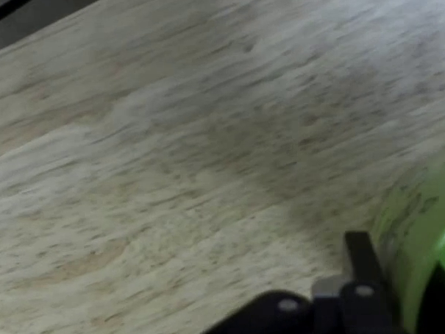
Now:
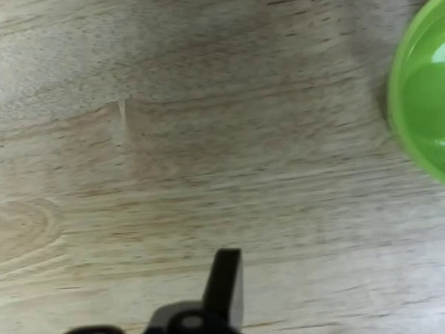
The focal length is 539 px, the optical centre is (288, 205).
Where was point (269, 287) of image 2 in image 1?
out of view
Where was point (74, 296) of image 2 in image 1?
out of view
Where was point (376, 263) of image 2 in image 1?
out of view
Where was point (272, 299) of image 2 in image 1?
out of view
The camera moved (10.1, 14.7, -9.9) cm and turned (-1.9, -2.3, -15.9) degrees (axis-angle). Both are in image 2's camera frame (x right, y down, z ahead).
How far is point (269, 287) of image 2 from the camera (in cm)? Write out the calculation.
Same point in image 1: out of view, so can't triangulate
Estimated depth ~ 33.2 cm
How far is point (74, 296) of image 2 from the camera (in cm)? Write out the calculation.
Same point in image 1: out of view, so can't triangulate
Estimated depth ~ 35.2 cm
